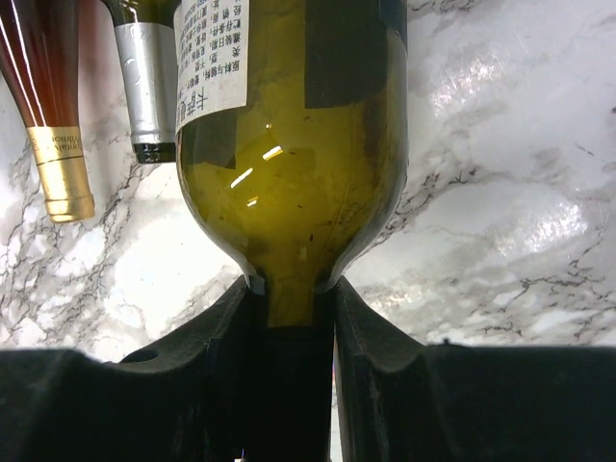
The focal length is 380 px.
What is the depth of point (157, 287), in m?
0.291
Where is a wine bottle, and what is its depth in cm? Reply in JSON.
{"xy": [292, 120], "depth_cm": 9.6}
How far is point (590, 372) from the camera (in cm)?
3.2
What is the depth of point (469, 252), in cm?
20.8
